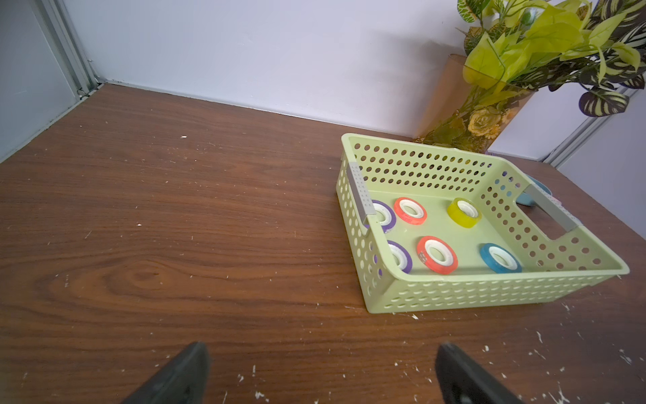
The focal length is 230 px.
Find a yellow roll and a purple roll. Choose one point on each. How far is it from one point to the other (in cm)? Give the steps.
Yellow roll: at (463, 211), depth ≈ 37.0 cm
Purple roll: at (382, 208), depth ≈ 34.5 cm
Gap in the image plane ≈ 13.8 cm
Depth gap = 37.0 − 34.5 = 2.5 cm
Distance = √(gap in the image plane² + depth gap²) = √(13.8² + 2.5²) = 14.0 cm
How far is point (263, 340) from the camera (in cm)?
20.0
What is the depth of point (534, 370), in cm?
23.7
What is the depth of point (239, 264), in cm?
24.3
